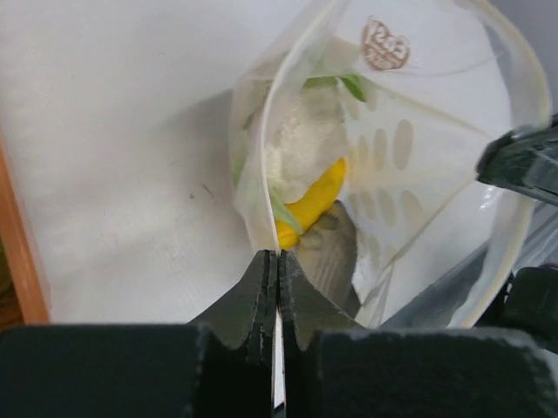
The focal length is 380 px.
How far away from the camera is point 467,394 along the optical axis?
0.029m

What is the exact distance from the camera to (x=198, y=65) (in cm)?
37.3

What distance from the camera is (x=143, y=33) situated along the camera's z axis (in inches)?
13.98

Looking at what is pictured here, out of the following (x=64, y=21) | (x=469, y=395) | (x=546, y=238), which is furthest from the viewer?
(x=546, y=238)

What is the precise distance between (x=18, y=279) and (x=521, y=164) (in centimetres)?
20.6

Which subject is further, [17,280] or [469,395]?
[17,280]

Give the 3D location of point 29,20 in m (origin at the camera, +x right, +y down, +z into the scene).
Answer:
(-0.213, -0.161, 0.320)

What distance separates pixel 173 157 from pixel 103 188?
0.068 metres

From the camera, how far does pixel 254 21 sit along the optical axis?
1.304 ft

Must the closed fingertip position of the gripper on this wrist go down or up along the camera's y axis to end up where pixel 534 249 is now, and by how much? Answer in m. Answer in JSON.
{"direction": "down", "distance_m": 0.042}

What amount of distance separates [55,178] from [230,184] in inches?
6.05

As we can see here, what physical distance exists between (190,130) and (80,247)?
146mm

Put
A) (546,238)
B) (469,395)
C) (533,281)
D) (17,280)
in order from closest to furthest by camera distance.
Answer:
(469,395) → (17,280) → (533,281) → (546,238)

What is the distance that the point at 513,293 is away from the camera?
1.340ft

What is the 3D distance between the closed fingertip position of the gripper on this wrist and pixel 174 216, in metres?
0.230

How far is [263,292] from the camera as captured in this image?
0.322 ft

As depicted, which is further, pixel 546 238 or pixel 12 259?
pixel 546 238

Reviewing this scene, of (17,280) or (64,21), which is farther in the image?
(64,21)

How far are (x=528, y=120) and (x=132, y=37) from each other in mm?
339

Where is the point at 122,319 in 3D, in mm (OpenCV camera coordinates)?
(-139, 97, 332)

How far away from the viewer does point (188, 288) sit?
0.357 metres

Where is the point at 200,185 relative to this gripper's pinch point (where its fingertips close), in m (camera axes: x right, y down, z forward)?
(-0.077, -0.042, 0.218)

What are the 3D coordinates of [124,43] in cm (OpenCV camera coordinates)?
(-14.3, -15.4, 34.8)

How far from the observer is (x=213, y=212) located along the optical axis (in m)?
0.371

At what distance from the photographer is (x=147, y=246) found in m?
0.345

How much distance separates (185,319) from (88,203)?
13.6 cm

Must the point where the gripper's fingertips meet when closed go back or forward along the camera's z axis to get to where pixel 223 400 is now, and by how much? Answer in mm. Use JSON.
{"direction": "back", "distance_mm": 106}
